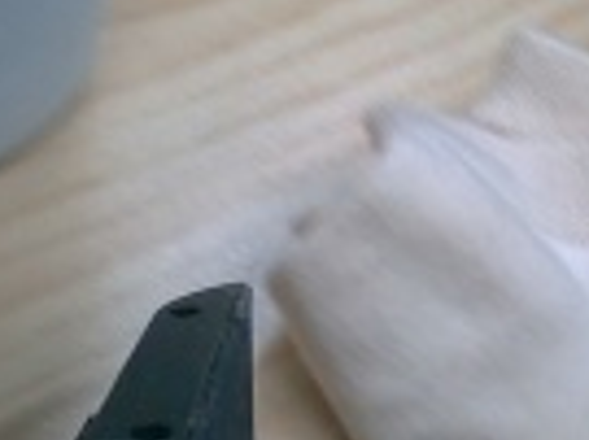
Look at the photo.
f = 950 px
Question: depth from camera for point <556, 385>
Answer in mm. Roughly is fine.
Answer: 111 mm

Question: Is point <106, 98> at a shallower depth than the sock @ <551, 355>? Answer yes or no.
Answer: No

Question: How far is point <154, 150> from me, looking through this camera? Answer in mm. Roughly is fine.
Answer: 157 mm

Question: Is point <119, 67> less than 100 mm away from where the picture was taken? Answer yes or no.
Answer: No

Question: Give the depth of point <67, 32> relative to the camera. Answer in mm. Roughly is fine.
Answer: 138 mm

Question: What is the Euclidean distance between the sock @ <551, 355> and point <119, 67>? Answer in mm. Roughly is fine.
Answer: 92 mm

